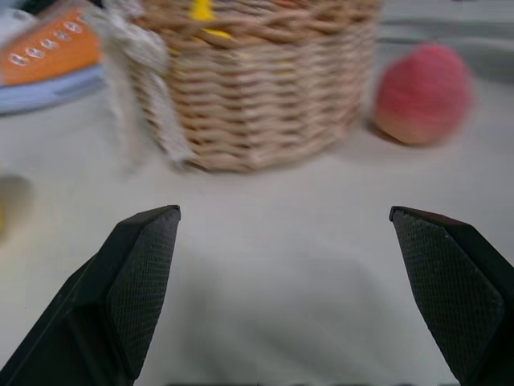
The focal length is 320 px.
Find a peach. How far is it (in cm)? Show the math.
Location: (423, 95)
Edge pixels: (401, 141), (448, 48)
Span in pixels = √((448 - 401)² + (141 - 48)²) = 104 px
True span ≈ 6.9 cm
Depth = focal length · true span / span in pixels = 320 · 6.9 / 104 = 21.2 cm
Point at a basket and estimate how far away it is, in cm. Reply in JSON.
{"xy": [257, 88], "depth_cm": 18.7}
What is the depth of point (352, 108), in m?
0.24
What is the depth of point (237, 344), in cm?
13.4
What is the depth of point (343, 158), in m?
0.23
